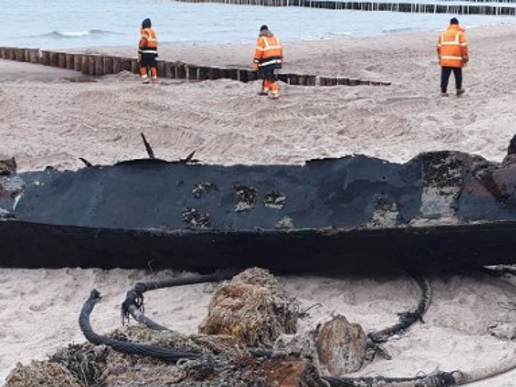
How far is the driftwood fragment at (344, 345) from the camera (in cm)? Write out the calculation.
Edges: (340, 314), (340, 375)
Actual size ≈ 31.1 cm
Size in the image = 375 − 314 = 61 px
Focal length ≈ 830 px
Distance = focal length × actual size ÷ size in the image = 830 × 31.1 ÷ 61 = 423.2 cm
